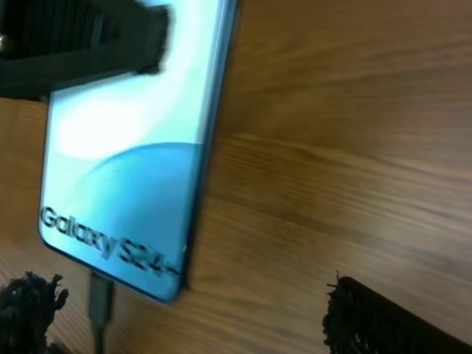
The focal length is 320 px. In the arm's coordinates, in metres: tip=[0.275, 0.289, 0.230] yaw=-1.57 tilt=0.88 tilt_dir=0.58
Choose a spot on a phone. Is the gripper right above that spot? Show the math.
Phone: pixel (131, 124)
Where the gripper would land: (342, 275)
Gap right in the picture ≈ -0.019 m
Gap up in the picture ≈ 0.055 m
Picture right, in the arm's axes = (cos(yaw), sin(yaw)) = (cos(-1.57), sin(-1.57)) = (0.001, -1.000)
Picture up, in the arm's axes = (-sin(yaw), cos(yaw)) = (1.000, 0.001)
Move = gap right × picture right + gap up × picture up = -0.019 × (0.001, -1.000) + 0.055 × (1.000, 0.001) = (0.055, 0.019) m
Target = tip + move = (0.275, 0.289) + (0.055, 0.019) = (0.330, 0.308) m
Distance to move = √(0.055² + 0.019²) = 0.058 m
Lined up (within 0.02 m)? 0.058 ≥ 0.02, so no
